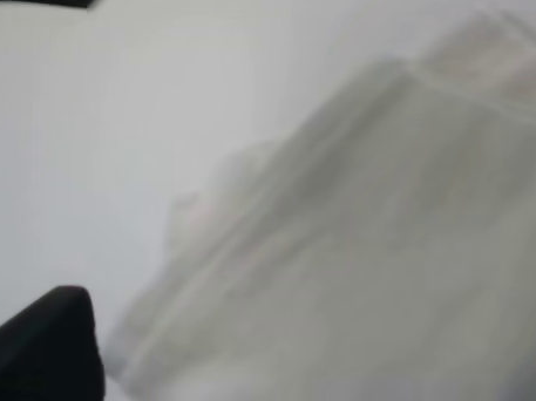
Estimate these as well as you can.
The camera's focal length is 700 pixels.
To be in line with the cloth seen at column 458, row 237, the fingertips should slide 4.6 cm right.
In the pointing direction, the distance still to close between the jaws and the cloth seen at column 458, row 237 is 17.8 cm.
